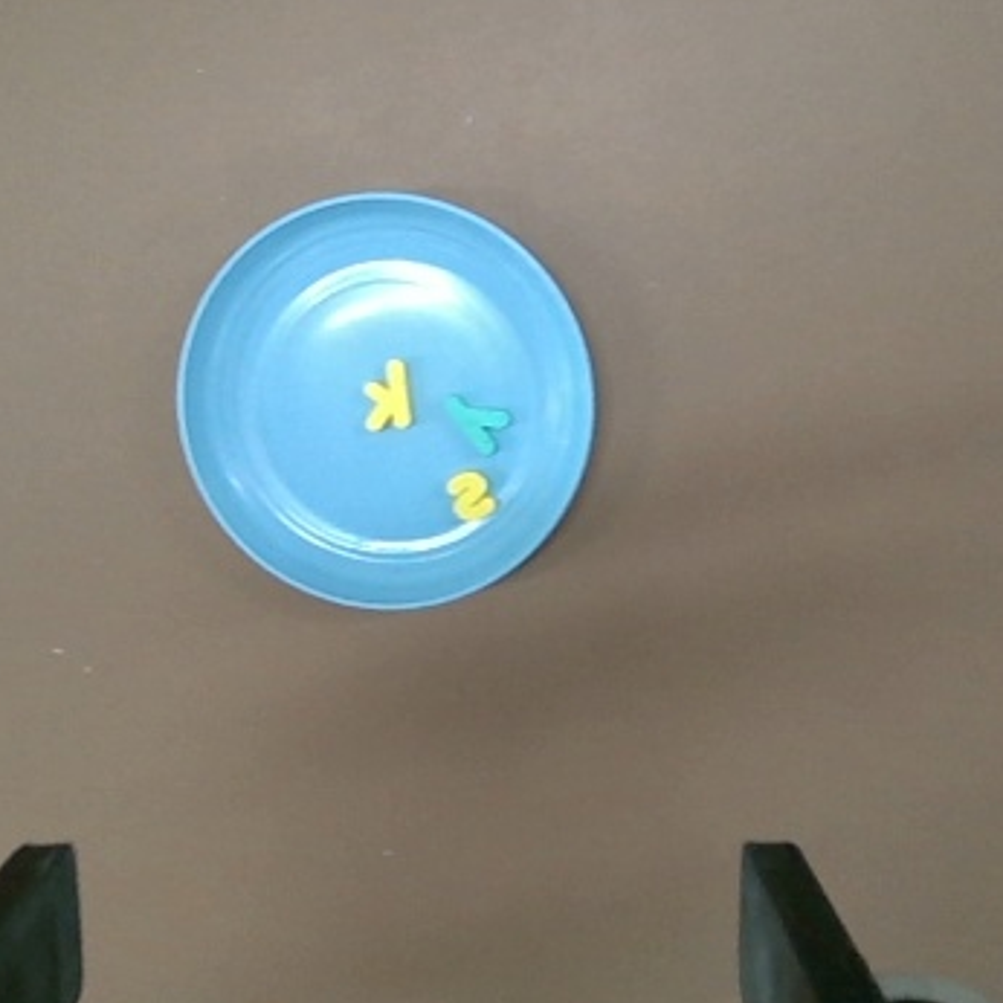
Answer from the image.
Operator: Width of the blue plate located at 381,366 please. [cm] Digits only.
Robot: 19.6
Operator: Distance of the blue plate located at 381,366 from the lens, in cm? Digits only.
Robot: 54.4
